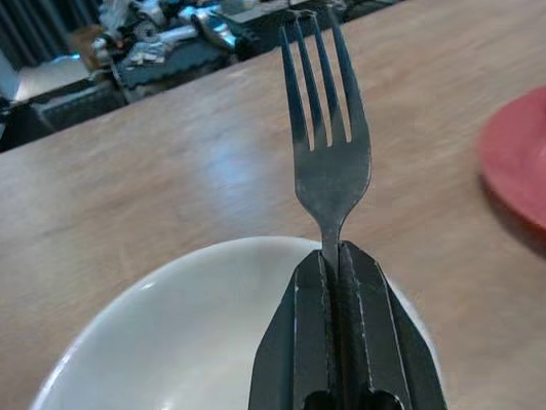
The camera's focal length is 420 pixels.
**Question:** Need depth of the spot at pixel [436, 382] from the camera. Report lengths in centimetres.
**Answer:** 6.8 cm.

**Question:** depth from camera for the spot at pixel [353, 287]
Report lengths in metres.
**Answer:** 0.083 m.

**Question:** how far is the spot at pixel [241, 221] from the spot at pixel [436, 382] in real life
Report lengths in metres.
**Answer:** 0.226 m.

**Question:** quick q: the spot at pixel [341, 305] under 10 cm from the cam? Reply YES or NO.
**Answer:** YES.

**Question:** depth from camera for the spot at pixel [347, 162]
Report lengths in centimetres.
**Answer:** 12.2 cm.

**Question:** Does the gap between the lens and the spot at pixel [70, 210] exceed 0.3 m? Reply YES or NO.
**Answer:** YES.

